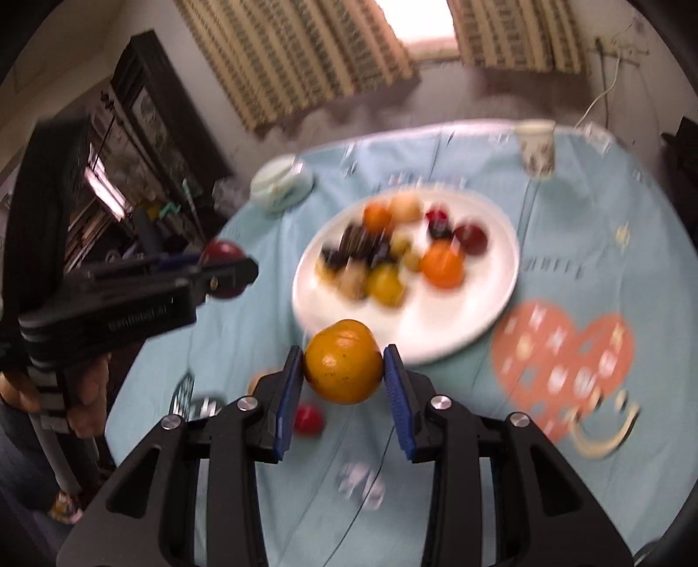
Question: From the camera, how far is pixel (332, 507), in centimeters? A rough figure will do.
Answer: Maybe 17 cm.

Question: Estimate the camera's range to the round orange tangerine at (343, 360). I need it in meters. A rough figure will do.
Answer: Close to 0.11 m.

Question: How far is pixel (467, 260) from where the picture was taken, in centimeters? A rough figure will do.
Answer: The depth is 27 cm.

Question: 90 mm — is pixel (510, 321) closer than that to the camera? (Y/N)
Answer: N

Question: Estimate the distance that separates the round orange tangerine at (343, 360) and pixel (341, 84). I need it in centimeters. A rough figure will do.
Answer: The distance is about 97 cm.

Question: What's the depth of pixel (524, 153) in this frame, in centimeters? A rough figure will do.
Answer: It's about 30 cm away.

